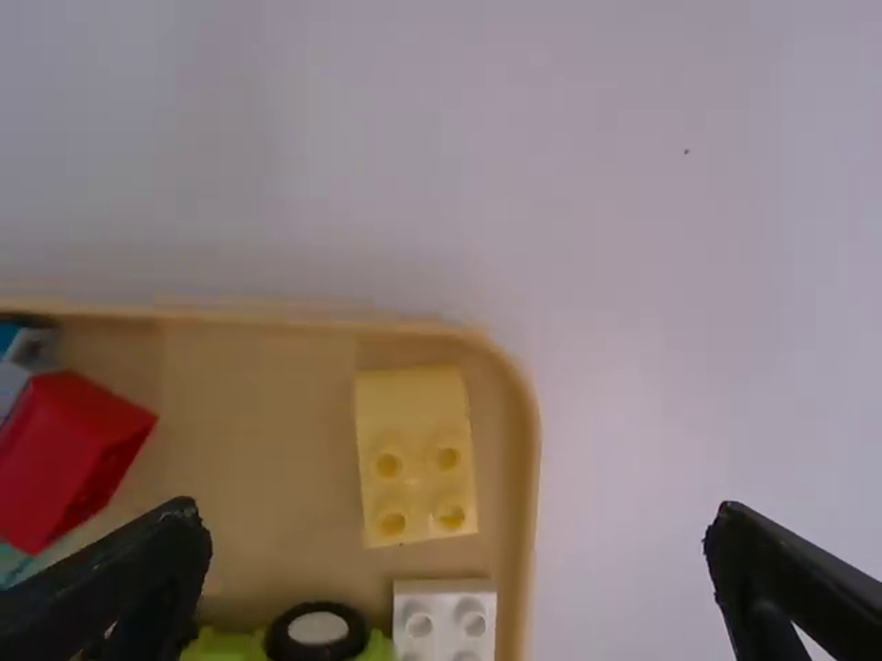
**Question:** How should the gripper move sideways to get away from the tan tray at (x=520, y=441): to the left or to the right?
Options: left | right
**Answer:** left

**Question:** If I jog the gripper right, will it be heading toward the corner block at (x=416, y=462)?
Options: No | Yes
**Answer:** No

